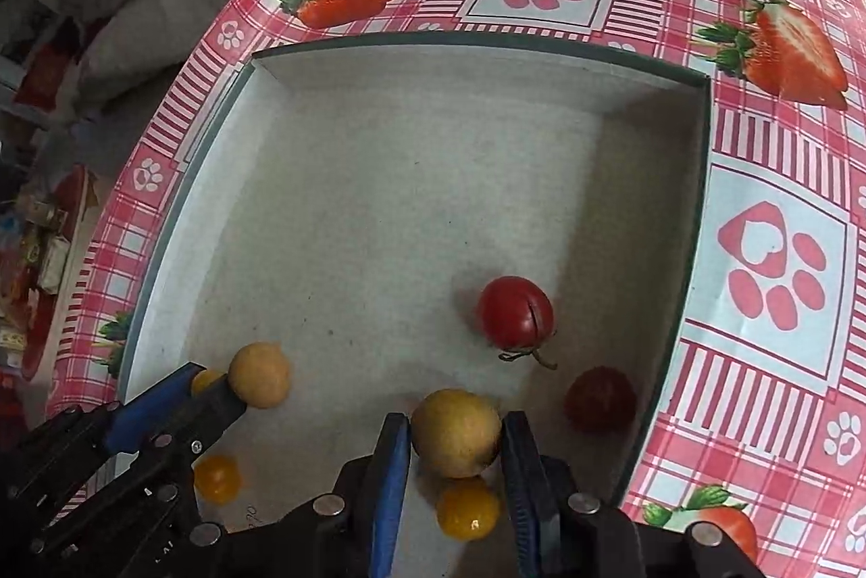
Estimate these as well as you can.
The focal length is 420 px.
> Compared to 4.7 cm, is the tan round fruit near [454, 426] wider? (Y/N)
N.
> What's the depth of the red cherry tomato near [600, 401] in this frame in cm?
11 cm.
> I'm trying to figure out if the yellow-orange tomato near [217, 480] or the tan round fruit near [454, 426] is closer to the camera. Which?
The tan round fruit.
